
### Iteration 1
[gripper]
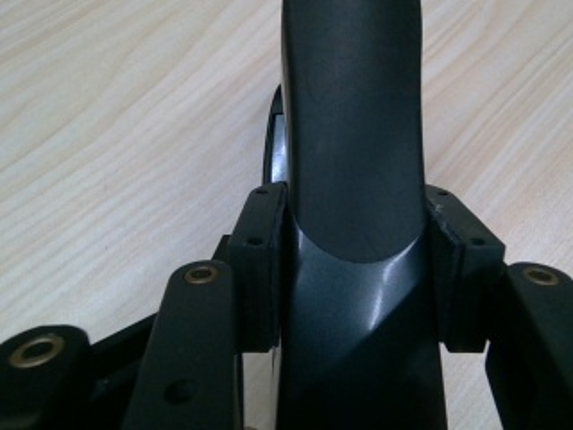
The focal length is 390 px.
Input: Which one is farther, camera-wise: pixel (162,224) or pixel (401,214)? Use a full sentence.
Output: From the camera's viewpoint, the farther of pixel (162,224) and pixel (401,214) is pixel (162,224).
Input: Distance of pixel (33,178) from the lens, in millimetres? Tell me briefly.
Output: The estimated depth of pixel (33,178) from the camera is 180mm.
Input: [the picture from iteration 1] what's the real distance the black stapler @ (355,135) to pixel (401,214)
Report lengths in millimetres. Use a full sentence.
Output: The distance of the black stapler @ (355,135) from pixel (401,214) is about 22mm.
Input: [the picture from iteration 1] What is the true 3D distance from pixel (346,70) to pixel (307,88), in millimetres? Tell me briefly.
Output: The 3D distance between pixel (346,70) and pixel (307,88) comes to 10mm.

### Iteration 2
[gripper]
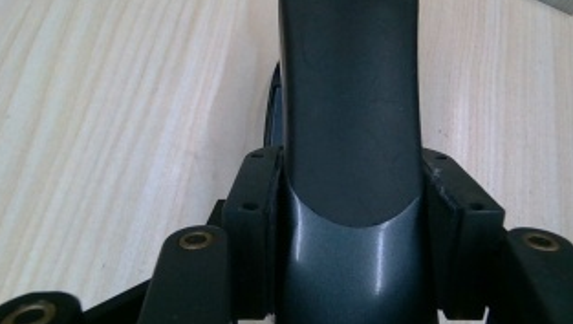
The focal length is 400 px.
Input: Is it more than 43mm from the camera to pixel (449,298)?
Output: yep

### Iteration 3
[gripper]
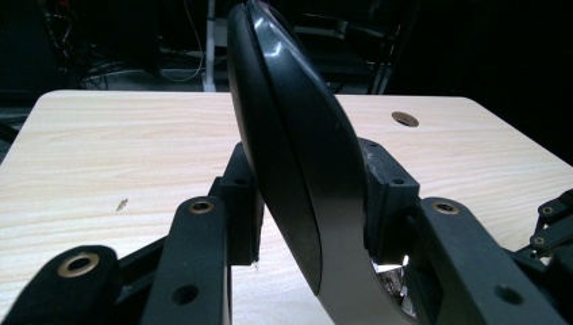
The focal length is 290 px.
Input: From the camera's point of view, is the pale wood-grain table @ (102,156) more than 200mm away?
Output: yep
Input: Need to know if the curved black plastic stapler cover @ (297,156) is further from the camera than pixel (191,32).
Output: nope
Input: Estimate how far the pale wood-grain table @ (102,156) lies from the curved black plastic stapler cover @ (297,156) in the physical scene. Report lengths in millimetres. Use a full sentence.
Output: The distance from the curved black plastic stapler cover @ (297,156) to the pale wood-grain table @ (102,156) is 324mm.
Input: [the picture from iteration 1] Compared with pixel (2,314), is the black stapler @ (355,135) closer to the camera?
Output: yep
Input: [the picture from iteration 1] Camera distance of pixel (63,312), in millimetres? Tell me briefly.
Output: Pixel (63,312) sits 162mm from the camera.
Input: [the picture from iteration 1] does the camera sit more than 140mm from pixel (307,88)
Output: nope
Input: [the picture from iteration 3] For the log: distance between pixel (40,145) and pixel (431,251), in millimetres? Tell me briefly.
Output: As the crow flies, pixel (40,145) to pixel (431,251) is 391mm.
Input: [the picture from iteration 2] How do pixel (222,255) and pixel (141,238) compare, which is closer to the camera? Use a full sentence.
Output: Out of pixel (222,255) and pixel (141,238), closest to the camera is pixel (222,255).
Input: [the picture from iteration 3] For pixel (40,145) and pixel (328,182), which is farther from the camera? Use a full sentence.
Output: From the camera's viewpoint, the farther of pixel (40,145) and pixel (328,182) is pixel (40,145).
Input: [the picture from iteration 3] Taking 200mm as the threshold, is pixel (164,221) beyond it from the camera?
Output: yep
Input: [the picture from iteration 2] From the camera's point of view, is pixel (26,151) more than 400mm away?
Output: nope
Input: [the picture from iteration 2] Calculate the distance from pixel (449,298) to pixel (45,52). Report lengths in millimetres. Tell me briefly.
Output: Straight-line distance, pixel (449,298) to pixel (45,52): 212mm.
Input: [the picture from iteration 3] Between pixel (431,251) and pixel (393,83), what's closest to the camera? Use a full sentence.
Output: Of the two, pixel (431,251) and pixel (393,83), the one nearest the camera is pixel (431,251).
